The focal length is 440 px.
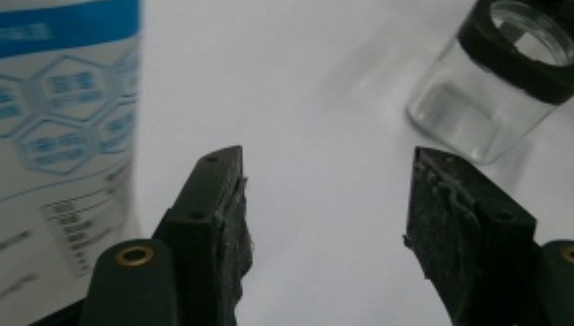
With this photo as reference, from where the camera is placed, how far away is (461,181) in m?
0.089

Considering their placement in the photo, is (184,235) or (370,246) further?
(370,246)

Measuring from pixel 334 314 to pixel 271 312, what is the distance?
3.1cm

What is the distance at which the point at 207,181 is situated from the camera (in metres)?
0.091

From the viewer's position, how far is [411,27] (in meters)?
0.375

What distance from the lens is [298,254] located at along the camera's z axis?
225 millimetres

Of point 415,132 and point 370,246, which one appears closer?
point 370,246

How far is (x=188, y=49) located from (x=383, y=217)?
163mm

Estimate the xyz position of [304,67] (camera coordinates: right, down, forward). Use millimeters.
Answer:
(12, -66, 308)

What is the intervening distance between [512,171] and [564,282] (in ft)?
0.887

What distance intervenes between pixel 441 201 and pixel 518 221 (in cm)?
2.0

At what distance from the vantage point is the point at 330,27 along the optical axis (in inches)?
13.53

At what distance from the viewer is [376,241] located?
24.2 cm

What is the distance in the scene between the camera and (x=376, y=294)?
22.4 cm

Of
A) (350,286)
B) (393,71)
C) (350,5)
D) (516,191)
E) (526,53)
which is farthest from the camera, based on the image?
(350,5)

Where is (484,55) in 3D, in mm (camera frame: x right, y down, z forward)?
(109, -59, 243)

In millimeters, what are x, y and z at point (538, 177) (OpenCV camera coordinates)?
(178, 10, 310)

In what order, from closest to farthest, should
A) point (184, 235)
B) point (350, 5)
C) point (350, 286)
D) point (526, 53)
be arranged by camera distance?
point (184, 235), point (350, 286), point (526, 53), point (350, 5)

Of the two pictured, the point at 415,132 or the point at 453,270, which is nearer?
the point at 453,270

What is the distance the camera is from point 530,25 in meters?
0.276

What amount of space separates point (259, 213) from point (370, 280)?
68mm

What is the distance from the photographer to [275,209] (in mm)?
237
